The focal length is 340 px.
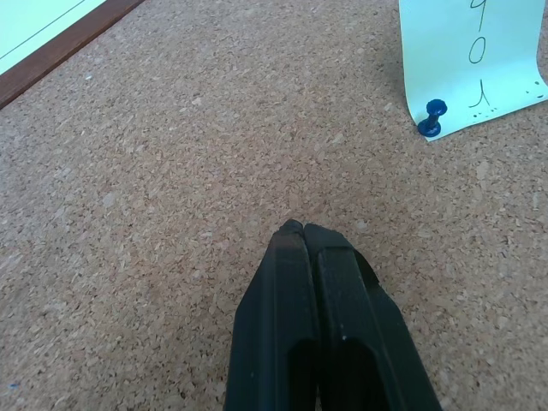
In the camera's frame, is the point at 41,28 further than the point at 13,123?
Yes

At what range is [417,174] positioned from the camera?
0.12 m

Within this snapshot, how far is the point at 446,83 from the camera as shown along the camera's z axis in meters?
0.13

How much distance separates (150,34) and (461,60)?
146 mm

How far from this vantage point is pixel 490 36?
121mm

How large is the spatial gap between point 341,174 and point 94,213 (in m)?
0.09

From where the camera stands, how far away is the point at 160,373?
0.300ft

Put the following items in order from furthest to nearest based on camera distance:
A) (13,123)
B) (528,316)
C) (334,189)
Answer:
(13,123)
(334,189)
(528,316)

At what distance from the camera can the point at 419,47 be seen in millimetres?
122

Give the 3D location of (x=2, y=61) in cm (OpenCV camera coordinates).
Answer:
(-14.5, -7.9, 17.8)

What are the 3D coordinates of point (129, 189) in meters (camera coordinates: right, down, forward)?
(-0.053, -0.007, 0.123)

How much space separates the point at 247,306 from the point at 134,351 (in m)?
0.05

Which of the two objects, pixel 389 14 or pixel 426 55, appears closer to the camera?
pixel 426 55

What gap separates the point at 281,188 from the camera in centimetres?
11.8

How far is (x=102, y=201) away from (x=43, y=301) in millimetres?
38

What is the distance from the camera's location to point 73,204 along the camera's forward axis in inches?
4.83

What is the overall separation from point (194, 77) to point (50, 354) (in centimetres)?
11.9

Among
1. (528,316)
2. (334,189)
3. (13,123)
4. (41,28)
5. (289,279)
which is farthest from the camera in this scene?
(41,28)

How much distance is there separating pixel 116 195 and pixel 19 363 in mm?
58

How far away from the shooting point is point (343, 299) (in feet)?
0.20

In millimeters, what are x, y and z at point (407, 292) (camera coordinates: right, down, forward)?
(38, 24, 96)

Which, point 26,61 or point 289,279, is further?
point 26,61

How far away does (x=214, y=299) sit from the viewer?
10.0cm
